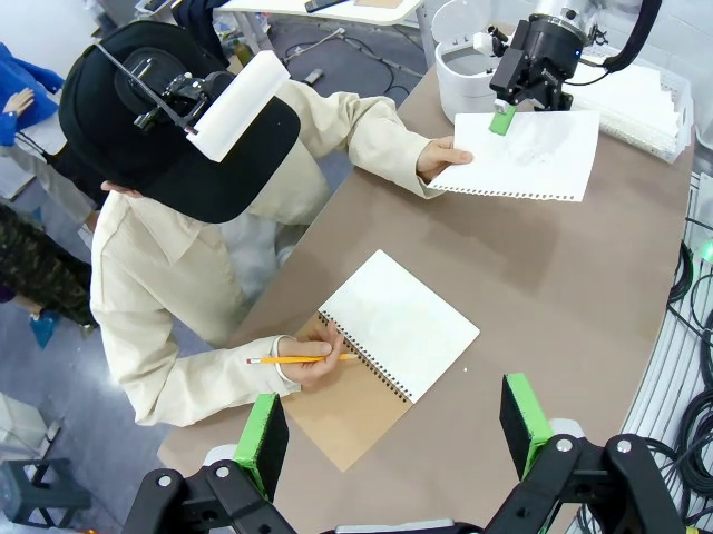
Camera distance of the paper at [523, 156]? Reply in plain English. -> The camera is 18.3 in from the paper at [523, 156].
i need the depth for the spot at [548, 318]
Reply in plain English. -> Somewhere near 21.3 in.
Need depth of the spot at [393, 453] from the camera. Reply in plain English. -> The depth is 20.4 in.
Can you estimate how far the spot at [393, 453] is from the paper at [523, 156]? Reply in plain English. -> ~17.0 in
How far does the spot at [35, 335] sit from the spot at [363, 327]? Reply in plain English. -> I'd say 90.8 in.
Measure the straight-line distance from the spot at [655, 52] to the spot at [548, 318]. Reply in plain English. -> My estimate is 56.8 in.
The spot at [35, 335] — depth? Reply in plain English. -> The spot at [35, 335] sits about 72.5 in away.
So how far is the spot at [321, 109] from the spot at [68, 219]? Reply in plain English. -> Close to 100.8 in.
